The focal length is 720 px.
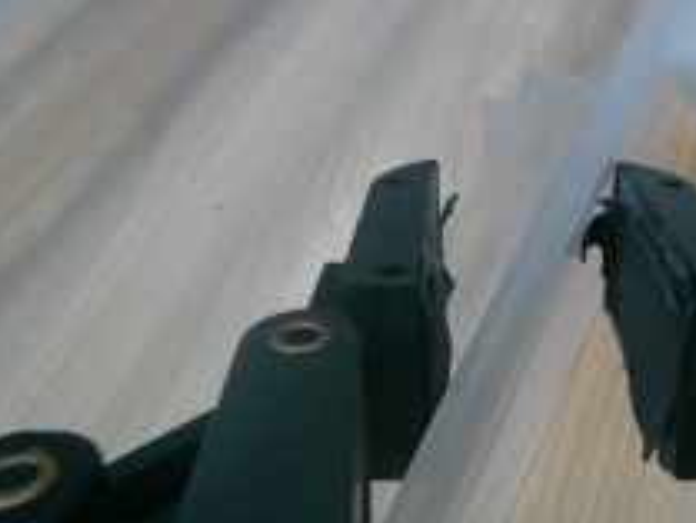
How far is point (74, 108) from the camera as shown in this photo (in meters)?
0.267

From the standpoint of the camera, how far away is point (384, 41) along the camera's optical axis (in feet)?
0.840

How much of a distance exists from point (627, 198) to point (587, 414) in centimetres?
9.1

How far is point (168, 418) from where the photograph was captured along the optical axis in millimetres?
196

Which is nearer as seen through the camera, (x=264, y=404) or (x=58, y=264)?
(x=264, y=404)

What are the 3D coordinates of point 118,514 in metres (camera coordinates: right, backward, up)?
(-0.020, -0.070, -0.023)

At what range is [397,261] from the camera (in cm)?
8.5

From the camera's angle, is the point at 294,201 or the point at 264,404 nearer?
the point at 264,404

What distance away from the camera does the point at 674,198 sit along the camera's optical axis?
3.52 inches

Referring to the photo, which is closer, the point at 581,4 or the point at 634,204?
the point at 634,204

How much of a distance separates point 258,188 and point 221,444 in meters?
0.171

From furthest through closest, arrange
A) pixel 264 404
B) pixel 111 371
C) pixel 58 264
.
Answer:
pixel 58 264, pixel 111 371, pixel 264 404

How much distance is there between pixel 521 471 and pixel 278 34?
0.178m

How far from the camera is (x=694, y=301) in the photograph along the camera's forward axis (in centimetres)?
7.3

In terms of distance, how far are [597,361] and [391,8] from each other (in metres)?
0.156

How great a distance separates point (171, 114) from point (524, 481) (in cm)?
16.8

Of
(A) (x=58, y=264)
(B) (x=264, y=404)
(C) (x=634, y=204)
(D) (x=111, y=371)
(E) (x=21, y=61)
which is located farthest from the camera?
(E) (x=21, y=61)

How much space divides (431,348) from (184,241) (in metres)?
0.151

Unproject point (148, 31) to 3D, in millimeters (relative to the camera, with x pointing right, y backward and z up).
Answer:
(-73, -283, 86)

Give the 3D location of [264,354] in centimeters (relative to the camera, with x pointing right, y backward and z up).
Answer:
(-0.8, -7.6, -0.9)

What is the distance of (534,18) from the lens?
0.814 ft

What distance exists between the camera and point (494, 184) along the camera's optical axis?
212mm

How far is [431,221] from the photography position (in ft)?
0.320
